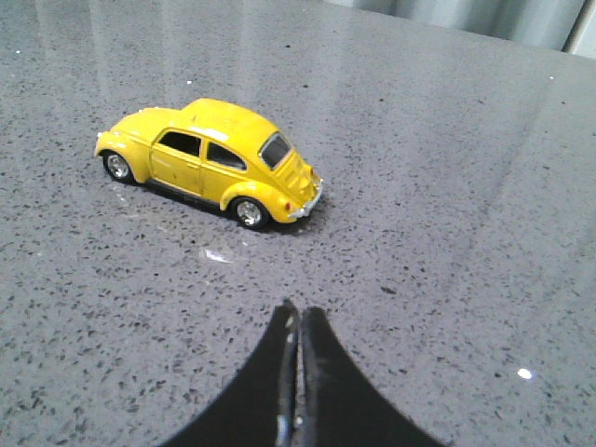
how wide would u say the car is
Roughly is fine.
5 centimeters
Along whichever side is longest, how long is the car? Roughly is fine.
10 centimeters
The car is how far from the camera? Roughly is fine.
20 centimeters
